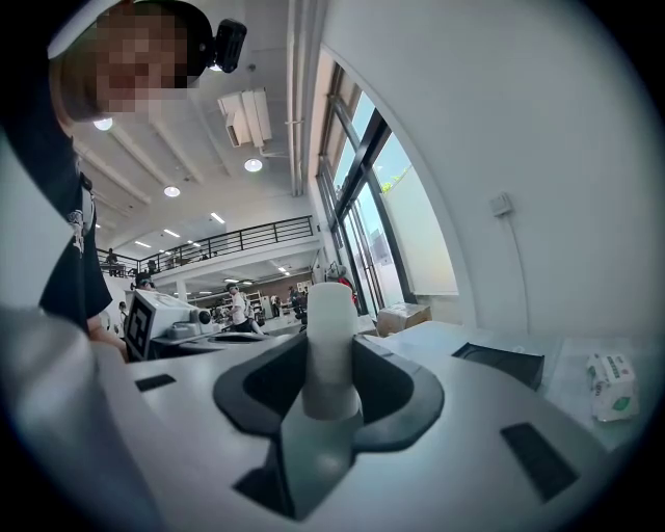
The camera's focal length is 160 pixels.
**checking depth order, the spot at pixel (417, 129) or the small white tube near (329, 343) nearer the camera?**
small white tube near (329, 343)

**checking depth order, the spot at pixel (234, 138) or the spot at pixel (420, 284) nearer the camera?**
spot at pixel (420, 284)

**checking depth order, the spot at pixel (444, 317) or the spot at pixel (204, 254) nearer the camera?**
spot at pixel (444, 317)

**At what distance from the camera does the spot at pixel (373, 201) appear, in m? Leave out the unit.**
2.03

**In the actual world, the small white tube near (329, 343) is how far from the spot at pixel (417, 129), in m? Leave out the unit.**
1.25

